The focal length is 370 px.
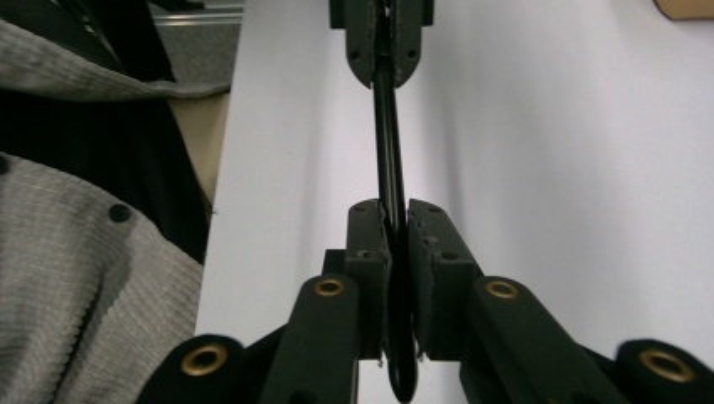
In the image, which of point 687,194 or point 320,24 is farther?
point 320,24

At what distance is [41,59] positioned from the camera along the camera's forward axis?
0.247 m

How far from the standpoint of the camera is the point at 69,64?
10.31 inches

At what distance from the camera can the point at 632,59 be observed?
234 millimetres

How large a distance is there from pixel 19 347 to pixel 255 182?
200mm

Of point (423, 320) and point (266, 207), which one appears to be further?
point (266, 207)

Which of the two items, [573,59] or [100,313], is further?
[100,313]

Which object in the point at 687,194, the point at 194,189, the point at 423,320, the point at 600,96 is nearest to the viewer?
the point at 423,320

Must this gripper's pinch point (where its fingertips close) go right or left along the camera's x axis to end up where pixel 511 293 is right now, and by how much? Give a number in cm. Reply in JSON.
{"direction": "right", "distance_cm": 2.1}

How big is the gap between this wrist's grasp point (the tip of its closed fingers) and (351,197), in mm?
102

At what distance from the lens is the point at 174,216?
290mm

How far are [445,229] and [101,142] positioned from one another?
0.311 meters

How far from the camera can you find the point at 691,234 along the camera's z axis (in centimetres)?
19.1

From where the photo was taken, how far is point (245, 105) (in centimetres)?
24.2

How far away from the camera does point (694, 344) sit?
17.2 cm

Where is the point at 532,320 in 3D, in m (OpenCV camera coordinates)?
(0.030, 0.020, 0.061)

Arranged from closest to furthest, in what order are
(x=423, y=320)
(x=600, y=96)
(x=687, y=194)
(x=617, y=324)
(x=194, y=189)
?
(x=423, y=320) → (x=617, y=324) → (x=687, y=194) → (x=600, y=96) → (x=194, y=189)

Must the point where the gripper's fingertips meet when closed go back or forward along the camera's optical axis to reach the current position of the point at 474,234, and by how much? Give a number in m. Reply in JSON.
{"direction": "forward", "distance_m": 0.087}

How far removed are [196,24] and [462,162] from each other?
41.14 inches

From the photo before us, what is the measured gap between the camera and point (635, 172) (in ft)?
0.676

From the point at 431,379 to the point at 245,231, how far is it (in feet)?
0.414

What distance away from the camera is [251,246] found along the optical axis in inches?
8.11

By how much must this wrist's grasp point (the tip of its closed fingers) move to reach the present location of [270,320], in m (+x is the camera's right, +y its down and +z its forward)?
(-0.053, 0.053, 0.078)

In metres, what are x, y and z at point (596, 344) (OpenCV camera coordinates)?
(0.117, 0.068, 0.175)

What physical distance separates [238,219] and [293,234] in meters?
0.035

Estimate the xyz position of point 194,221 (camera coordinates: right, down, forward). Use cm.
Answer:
(-13.1, 1.5, 29.6)

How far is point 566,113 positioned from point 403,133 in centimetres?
10.1
